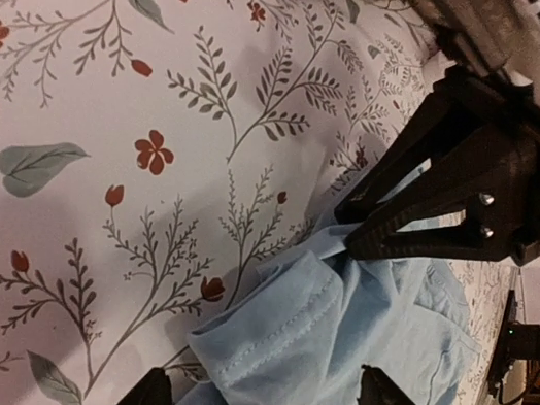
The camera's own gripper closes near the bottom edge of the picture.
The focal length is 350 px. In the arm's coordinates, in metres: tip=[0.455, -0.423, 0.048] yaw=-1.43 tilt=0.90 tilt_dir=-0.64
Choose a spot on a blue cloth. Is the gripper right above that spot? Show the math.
Blue cloth: pixel (284, 356)
Spot straight below the gripper: (220, 366)
Error right in the image ≈ 0.025 m
Error up in the image ≈ 0.000 m
Image right, in the arm's axes = (cos(yaw), sin(yaw)) = (cos(-1.43), sin(-1.43)) = (0.140, -0.990)
Image up, in the arm's axes = (-sin(yaw), cos(yaw)) = (0.990, 0.140)
Move = error right × image right + error up × image up = 0.025 × (0.140, -0.990) + 0.000 × (0.990, 0.140) = (0.004, -0.025) m
Target = tip + move = (0.455, -0.423) + (0.004, -0.025) = (0.459, -0.448) m
Length of the move = √(0.004² + (-0.025)²) = 0.025 m
Lined up (within 0.02 m)? 0.025 ≥ 0.02, so no
